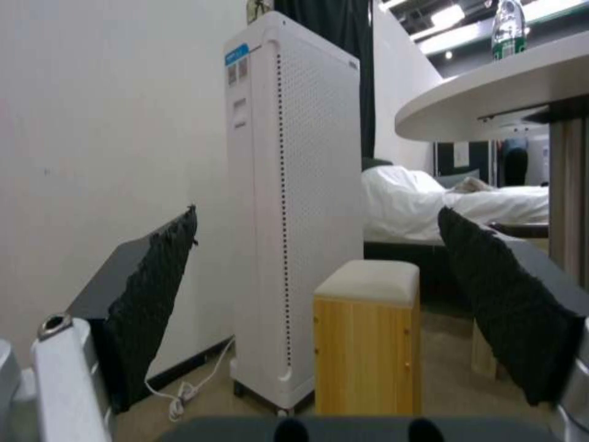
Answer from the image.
pixel [222, 235] range from camera: 5.0 ft.
greater camera distance (pixel [154, 194], pixel [229, 50]): Pixel [154, 194].
pixel [353, 77] range from camera: 4.2 ft.
line length pixel [229, 50] to pixel [462, 205]: 4.6 ft.
distance camera to pixel [173, 348]: 4.4 ft.
pixel [315, 196] observed depth: 3.6 ft.
